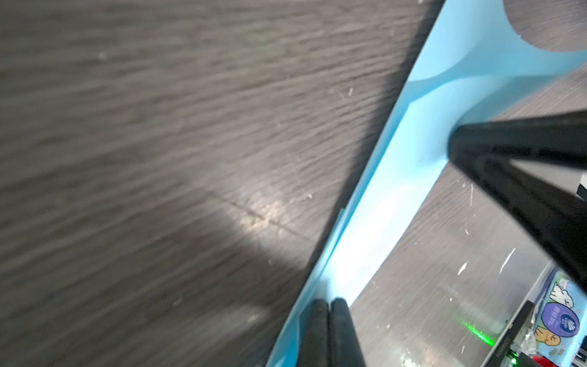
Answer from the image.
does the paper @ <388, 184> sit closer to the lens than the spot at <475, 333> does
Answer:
yep
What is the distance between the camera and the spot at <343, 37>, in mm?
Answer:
Around 68 mm.
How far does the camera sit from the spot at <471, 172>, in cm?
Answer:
It's 10.6 cm away.
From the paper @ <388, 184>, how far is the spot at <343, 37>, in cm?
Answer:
I get 5.3 cm.
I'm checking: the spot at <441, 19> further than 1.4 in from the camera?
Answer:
yep
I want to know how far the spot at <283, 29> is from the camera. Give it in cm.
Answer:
Estimated at 5.9 cm.
